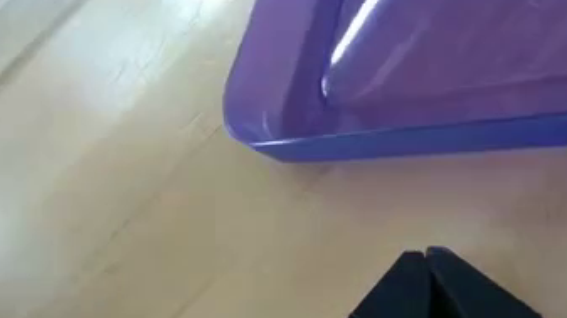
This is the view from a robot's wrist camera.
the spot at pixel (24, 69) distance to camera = 11.7 in
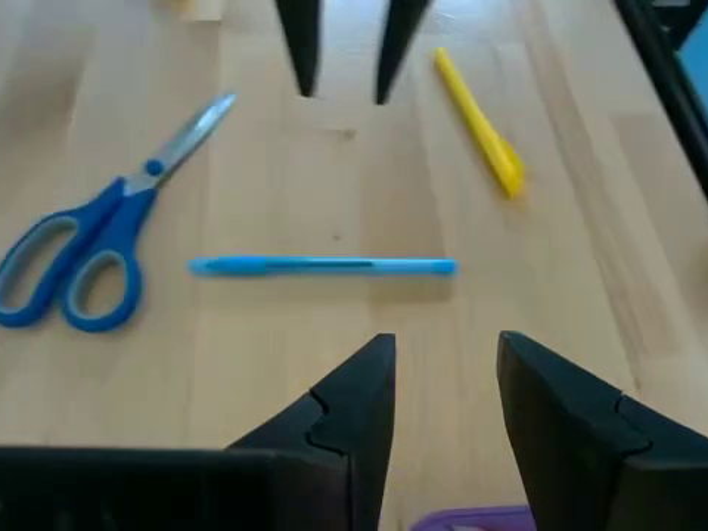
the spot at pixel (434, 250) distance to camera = 11.3 in
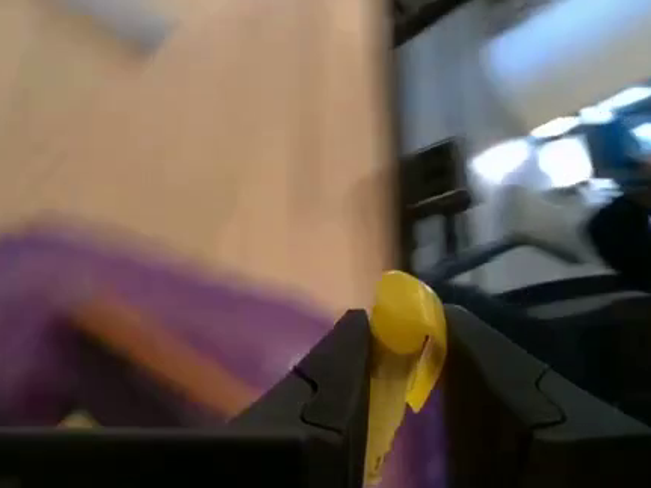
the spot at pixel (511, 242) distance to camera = 31.3 in
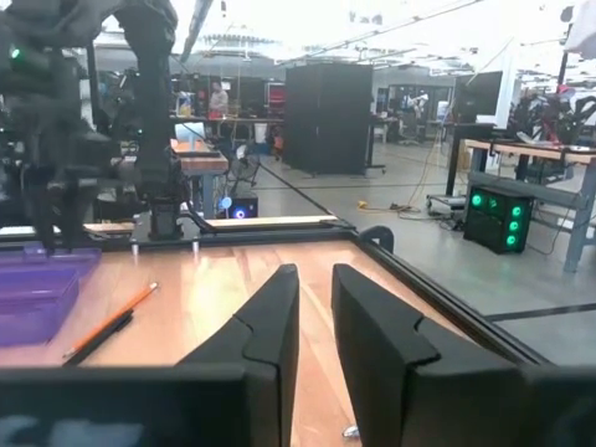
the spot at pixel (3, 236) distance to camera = 27.7 in
